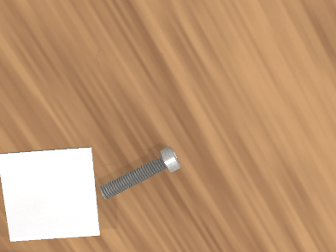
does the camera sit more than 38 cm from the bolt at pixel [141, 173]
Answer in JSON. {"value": false}
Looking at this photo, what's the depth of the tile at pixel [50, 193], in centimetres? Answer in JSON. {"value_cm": 21.7}
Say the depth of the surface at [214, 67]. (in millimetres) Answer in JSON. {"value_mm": 215}
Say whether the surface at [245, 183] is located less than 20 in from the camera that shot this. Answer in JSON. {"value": true}
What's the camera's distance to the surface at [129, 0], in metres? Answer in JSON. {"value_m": 0.207}
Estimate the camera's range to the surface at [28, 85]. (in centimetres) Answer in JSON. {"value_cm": 20.9}
